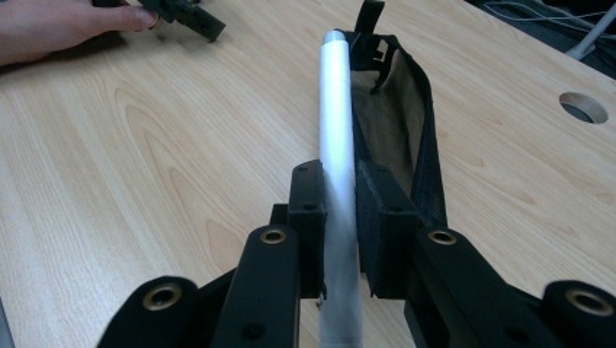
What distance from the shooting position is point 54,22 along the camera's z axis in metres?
0.28

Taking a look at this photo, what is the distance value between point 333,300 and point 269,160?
0.623 ft

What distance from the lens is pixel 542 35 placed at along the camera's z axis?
1.65 meters

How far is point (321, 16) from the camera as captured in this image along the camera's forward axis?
0.41 meters

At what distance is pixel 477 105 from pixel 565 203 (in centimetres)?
12.6

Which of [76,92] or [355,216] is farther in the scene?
[76,92]

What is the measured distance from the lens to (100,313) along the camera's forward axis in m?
0.19

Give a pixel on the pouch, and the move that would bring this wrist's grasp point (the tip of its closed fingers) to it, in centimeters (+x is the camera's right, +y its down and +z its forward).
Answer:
[406,137], offset (7.6, -3.8, 16.1)

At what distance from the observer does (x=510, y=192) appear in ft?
0.90

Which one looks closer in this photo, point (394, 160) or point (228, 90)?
point (394, 160)

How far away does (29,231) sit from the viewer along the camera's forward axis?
0.22 meters

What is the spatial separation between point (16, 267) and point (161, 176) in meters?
0.11

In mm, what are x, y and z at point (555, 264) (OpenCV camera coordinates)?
(188, 69, 238)

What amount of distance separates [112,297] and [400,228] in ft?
0.67

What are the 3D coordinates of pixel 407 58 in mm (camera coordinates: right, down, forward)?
(80, -92, 252)

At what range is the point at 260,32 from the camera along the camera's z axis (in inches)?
14.90

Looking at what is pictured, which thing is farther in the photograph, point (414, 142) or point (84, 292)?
point (414, 142)

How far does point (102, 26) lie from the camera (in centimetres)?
30.1

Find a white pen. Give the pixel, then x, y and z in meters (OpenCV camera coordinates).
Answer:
(337, 145), at (0.012, -0.011, 0.122)
